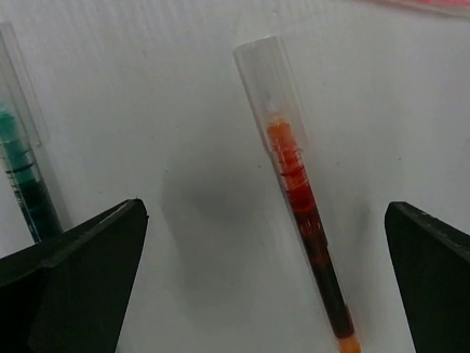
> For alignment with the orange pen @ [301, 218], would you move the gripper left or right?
right
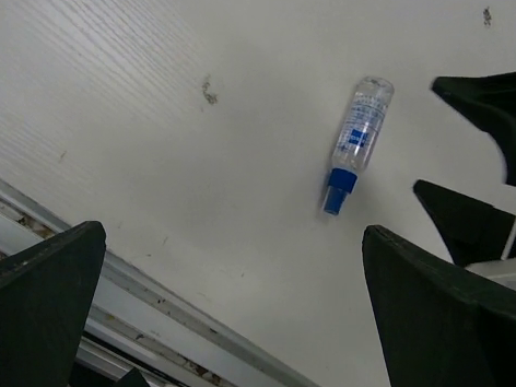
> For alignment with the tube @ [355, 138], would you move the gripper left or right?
right
